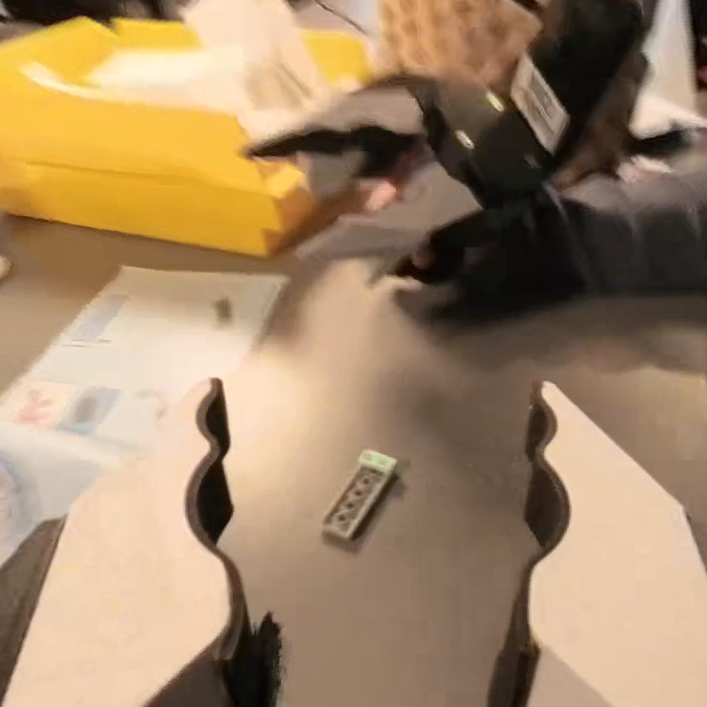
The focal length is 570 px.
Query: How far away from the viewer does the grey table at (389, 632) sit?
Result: The grey table at (389, 632) sits about 210 millimeters away.
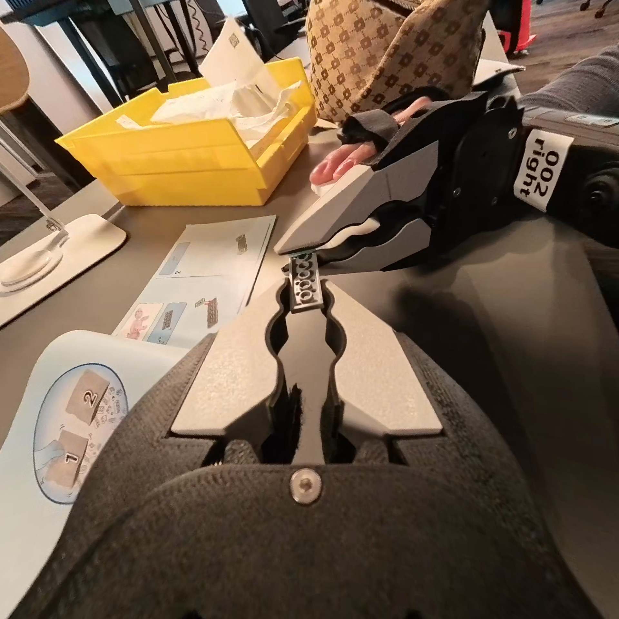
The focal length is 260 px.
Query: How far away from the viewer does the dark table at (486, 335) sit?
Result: The dark table at (486, 335) sits about 175 millimeters away.
